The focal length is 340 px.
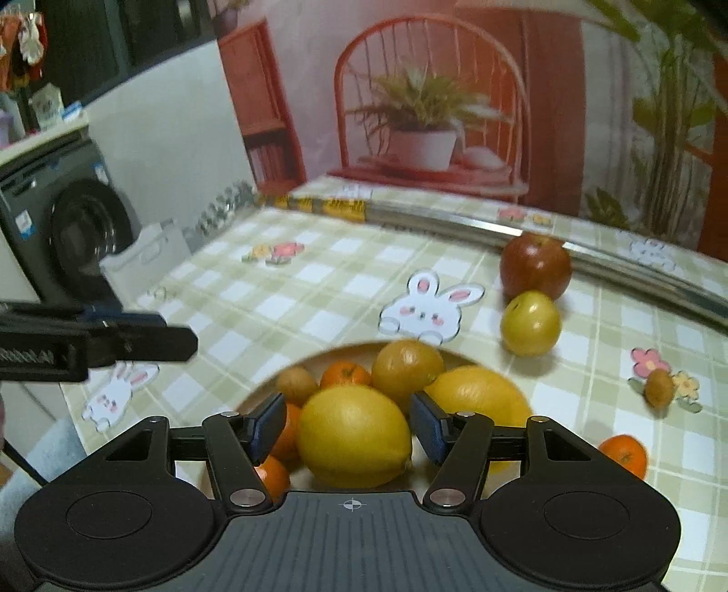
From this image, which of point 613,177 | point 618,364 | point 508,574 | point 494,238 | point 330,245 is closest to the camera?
point 508,574

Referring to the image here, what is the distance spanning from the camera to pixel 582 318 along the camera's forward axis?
25.0cm

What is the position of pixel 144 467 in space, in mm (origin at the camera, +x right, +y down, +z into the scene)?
(-46, 33, 60)

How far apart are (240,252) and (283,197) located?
0.152m

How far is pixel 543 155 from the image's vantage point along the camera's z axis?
51.4 centimetres

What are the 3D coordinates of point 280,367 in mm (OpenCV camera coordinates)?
(-56, 39, 273)

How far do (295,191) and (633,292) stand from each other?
0.577 meters

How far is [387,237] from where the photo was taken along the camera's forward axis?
1.335 feet

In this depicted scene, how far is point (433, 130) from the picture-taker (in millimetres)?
596

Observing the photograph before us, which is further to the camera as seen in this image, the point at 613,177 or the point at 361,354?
the point at 613,177

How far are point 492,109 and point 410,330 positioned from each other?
0.508m

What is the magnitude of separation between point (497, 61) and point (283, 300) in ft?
1.830

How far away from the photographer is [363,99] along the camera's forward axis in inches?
24.36

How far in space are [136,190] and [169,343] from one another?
1526 mm

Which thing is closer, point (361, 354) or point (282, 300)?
point (361, 354)

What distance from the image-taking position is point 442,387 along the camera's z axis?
16.6 cm

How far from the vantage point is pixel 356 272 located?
35.8 cm

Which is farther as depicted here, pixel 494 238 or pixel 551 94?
pixel 551 94

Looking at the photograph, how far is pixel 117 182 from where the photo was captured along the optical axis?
3.920 feet

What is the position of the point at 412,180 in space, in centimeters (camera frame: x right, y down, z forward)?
(14.0, -30.7, 69.9)

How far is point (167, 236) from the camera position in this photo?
110.4 centimetres

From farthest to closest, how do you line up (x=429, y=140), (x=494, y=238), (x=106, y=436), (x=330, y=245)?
1. (x=429, y=140)
2. (x=330, y=245)
3. (x=494, y=238)
4. (x=106, y=436)

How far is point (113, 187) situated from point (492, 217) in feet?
5.157
